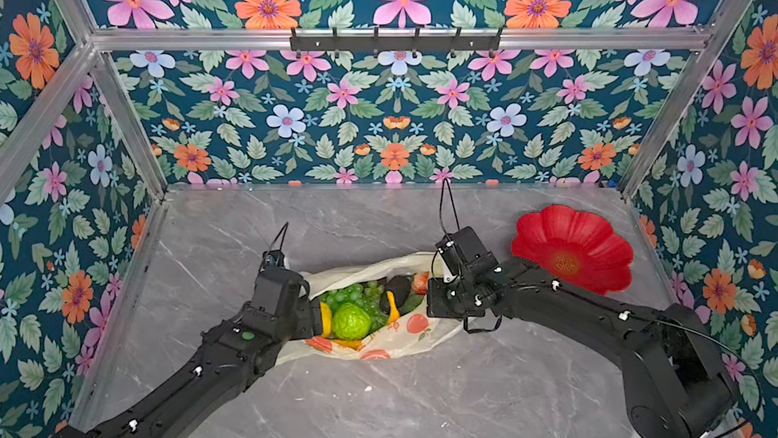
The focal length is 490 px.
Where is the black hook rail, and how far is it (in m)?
(376, 43), 0.944 m
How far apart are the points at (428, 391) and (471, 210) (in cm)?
46.8
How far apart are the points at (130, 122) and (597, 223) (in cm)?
106.4
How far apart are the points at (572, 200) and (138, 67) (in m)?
1.031
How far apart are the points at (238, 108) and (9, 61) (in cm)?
42.2
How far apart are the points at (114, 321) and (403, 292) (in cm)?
61.9
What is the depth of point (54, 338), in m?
0.887
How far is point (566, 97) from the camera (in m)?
1.081
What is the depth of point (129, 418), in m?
0.473
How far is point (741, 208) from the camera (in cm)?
90.8
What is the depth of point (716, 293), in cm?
97.4
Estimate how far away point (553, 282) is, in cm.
61.1
